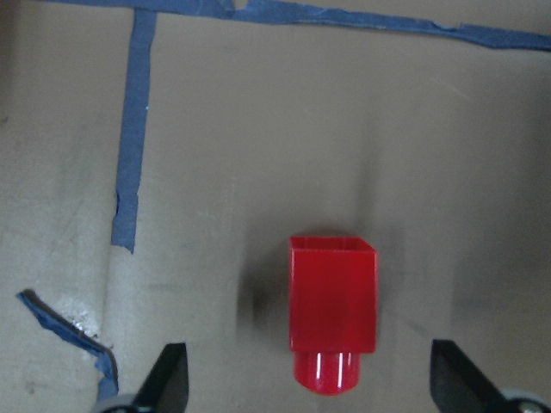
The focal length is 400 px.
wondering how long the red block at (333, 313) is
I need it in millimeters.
~59 mm
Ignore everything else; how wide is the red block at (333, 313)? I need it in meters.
~0.030 m
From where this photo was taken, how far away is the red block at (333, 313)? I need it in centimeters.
~14.1 cm
